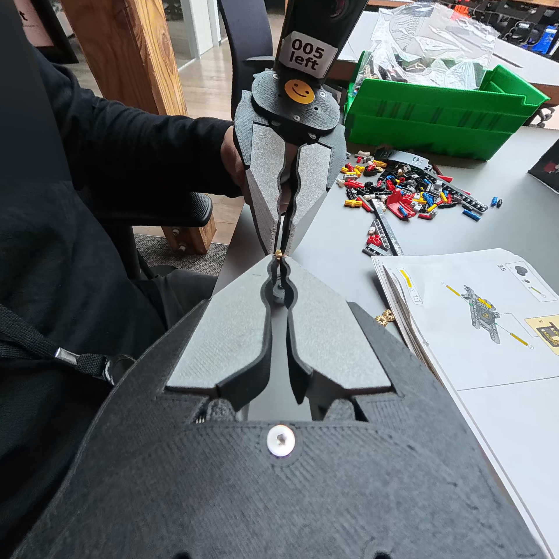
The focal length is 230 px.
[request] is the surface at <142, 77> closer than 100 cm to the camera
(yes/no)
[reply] Yes.
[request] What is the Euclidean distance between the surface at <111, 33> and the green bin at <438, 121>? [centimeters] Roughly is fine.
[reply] 78
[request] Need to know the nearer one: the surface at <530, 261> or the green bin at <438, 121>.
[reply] surface at <530, 261>
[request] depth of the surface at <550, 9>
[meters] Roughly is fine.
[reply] 1.93
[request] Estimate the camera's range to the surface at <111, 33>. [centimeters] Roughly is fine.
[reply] 57
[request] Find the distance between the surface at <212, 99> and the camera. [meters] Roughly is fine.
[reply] 2.54
